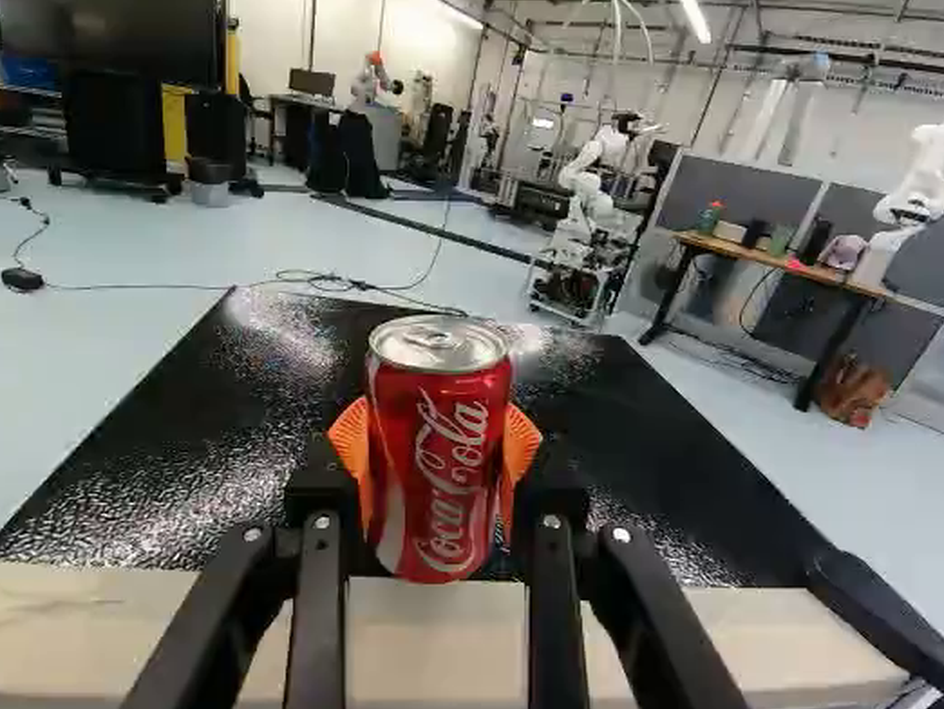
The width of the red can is 0.049 m.
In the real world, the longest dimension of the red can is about 0.111 m.
